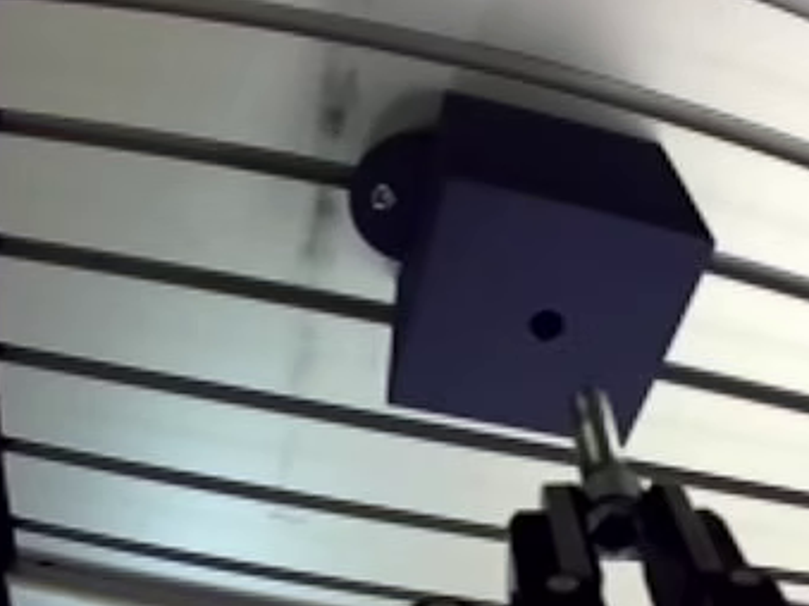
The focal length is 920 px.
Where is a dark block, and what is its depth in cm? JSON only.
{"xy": [554, 266], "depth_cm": 23.8}
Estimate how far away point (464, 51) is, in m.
0.27
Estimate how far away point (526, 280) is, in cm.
24.1
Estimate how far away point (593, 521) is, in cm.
17.0
